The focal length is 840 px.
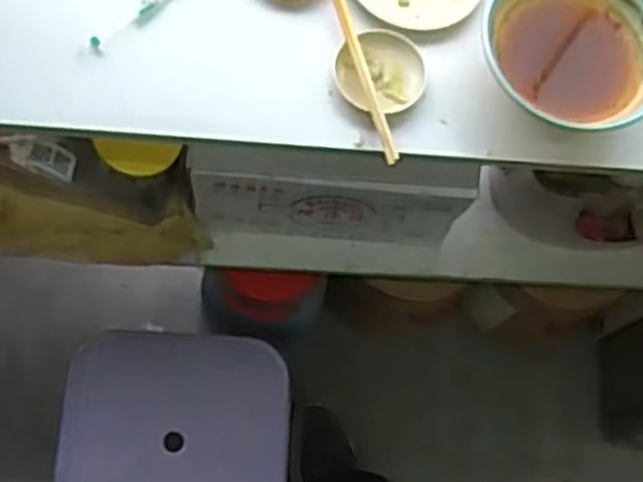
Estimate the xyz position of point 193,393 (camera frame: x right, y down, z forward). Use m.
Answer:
(-0.158, 0.188, 1.019)

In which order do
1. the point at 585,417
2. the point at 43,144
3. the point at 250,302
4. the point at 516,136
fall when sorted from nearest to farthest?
the point at 516,136 → the point at 43,144 → the point at 250,302 → the point at 585,417

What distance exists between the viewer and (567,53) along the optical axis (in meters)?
0.86

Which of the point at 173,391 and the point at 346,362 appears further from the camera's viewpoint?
the point at 346,362

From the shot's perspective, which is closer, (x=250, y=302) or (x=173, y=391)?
(x=173, y=391)

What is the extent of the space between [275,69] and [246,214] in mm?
298

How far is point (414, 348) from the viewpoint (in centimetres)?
150.2

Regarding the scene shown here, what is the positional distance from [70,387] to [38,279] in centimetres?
49.5

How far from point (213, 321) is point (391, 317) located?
32.6cm

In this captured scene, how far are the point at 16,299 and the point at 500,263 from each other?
0.82 m

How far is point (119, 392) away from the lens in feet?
3.29

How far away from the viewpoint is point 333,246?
47.25 inches

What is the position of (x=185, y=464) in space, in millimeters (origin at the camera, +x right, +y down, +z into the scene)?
(-162, 266, 982)

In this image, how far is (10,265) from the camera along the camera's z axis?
143.1 cm

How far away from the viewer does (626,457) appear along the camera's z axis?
4.824ft

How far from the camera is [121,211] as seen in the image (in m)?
1.08

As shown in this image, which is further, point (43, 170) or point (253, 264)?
point (253, 264)

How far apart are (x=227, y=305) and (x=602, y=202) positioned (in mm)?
570

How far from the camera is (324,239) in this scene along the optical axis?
3.909ft

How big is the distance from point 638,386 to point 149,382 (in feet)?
3.00

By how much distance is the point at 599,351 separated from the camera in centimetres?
151.8

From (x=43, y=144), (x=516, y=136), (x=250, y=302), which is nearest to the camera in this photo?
(x=516, y=136)

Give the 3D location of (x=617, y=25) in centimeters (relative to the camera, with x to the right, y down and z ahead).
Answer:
(29.1, -21.1, 85.3)
